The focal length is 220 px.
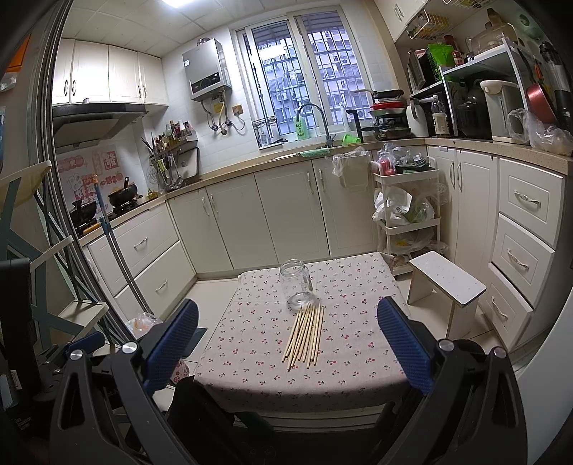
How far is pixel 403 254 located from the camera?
1177 mm

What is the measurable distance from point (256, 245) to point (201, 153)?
1.069 m

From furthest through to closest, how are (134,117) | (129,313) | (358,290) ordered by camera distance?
1. (134,117)
2. (129,313)
3. (358,290)

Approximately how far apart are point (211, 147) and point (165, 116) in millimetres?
672

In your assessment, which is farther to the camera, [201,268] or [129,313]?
[201,268]

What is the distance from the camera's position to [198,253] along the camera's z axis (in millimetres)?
1663

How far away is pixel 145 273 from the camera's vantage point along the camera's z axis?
3.925 feet

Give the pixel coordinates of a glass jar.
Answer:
(296, 285)

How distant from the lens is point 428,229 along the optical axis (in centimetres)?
115.1

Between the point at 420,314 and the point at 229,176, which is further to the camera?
the point at 229,176

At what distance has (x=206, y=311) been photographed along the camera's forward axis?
1.361 m

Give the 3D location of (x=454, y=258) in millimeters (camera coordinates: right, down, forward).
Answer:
(945, 103, 986)

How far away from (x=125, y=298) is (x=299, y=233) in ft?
3.934

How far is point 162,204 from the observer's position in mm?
1453

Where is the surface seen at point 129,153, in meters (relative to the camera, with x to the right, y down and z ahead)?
(-1.567, -0.846, 1.630)

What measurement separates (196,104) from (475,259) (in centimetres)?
238.0

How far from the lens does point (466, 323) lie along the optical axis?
63.7 cm

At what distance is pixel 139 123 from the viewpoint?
1610 mm
